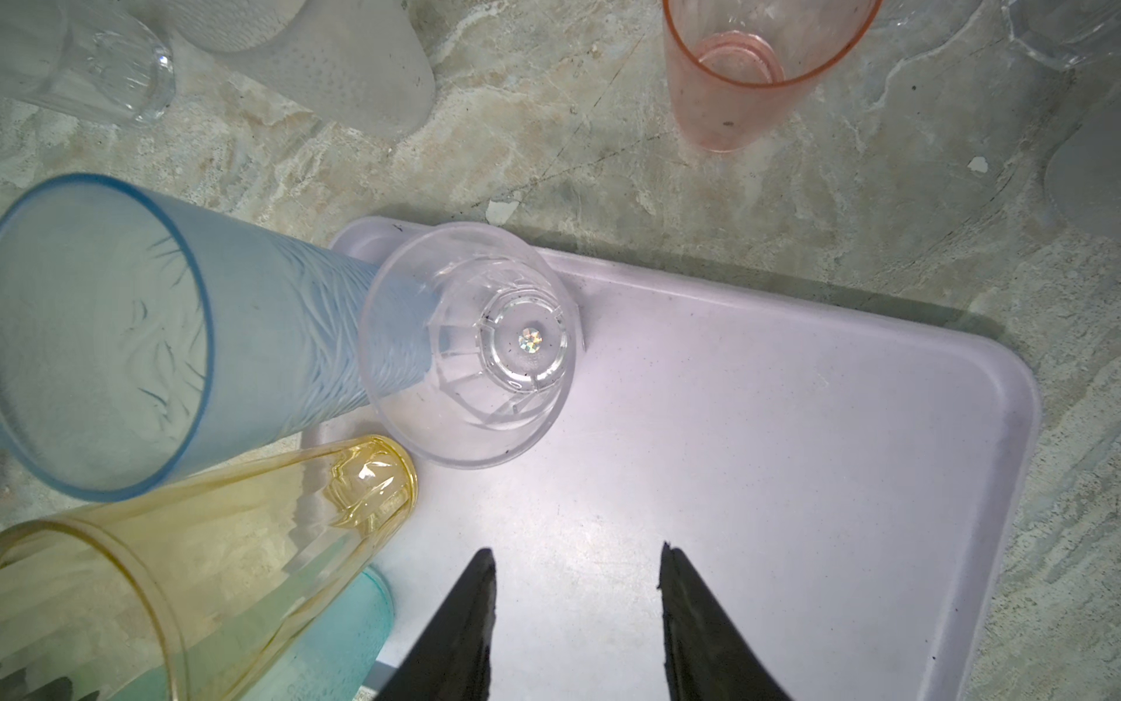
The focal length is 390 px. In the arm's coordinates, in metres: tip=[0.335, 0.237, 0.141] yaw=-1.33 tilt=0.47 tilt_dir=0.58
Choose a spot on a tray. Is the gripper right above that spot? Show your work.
Tray: at (788, 425)
Spot straight below the gripper: (609, 434)
Error right in the picture ≈ 0.095 m
Error up in the picture ≈ 0.008 m
Picture right, in the arm's axes = (cos(yaw), sin(yaw)) = (cos(-1.33), sin(-1.33)) = (0.238, -0.971)
Picture up, in the arm's axes = (-sin(yaw), cos(yaw)) = (0.971, 0.238)
Move = error right * picture right + error up * picture up = 0.095 * (0.238, -0.971) + 0.008 * (0.971, 0.238) = (0.030, -0.090) m
Target = tip + move = (0.335, 0.237) + (0.030, -0.090) = (0.365, 0.147) m
Distance to move = sqrt(0.030^2 + (-0.090)^2) = 0.095 m
Lined up (within 0.02 m)? 0.095 >= 0.02, so no
